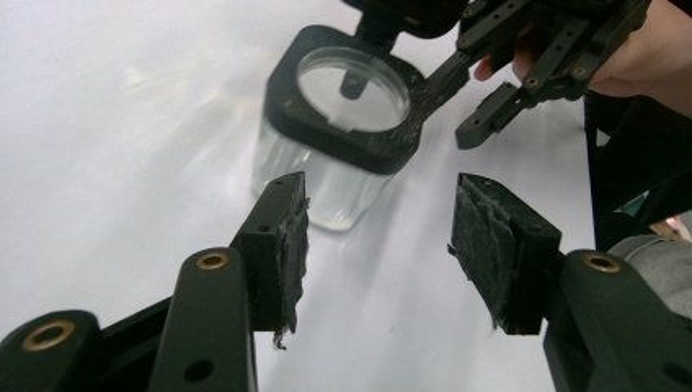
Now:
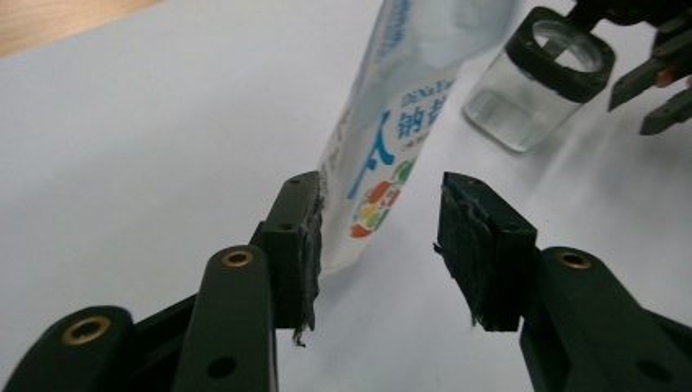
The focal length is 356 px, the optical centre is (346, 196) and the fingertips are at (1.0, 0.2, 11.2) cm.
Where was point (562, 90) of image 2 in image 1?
[363, 165]
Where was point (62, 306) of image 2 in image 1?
out of view
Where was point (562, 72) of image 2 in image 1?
[349, 142]
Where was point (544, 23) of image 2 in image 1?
[325, 51]
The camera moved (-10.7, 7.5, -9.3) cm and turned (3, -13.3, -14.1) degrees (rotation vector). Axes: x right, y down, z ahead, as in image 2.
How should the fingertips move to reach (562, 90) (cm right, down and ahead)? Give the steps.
In image 1: (363, 165)
Lens distortion: small
Corrected for the turn = (363, 165) rotated by (-3, 13.3, 14.1) degrees = (452, 198)
Parallax in x = 452 - 562 = -110 px
Pixels from centre = 452 - 346 = 106 px
Depth = (focal length * move right - pixels from centre * move ahead) / parallax = (356 * (-10.7) - 106 * (-9.3)) / (-110) = (-3809.2 - (-985.8)) / (-110) = -2823.4 / (-110) = 25.7 cm
Right of the camera ~ 15.8 cm
Down from the camera ~ -7.7 cm
From the fingertips = (right, down, depth) - fingertips = (15.8, -7.7, 25.7) - (1.0, 0.2, 11.2) = (14.8, -7.9, 14.5) cm
Is that point where the fingertips would close? no
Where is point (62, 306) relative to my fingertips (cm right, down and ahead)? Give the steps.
In image 1: out of view, so can't triangulate
Depth by eye ~ 17.6 cm
Right of the camera ~ -14.2 cm
Down from the camera ~ 5.5 cm
From the fingertips = (right, down, depth) - fingertips = (-14.2, 5.5, 17.6) - (1.0, 0.2, 11.2) = (-15.2, 5.3, 6.4) cm
Is that point where the fingertips would close? no
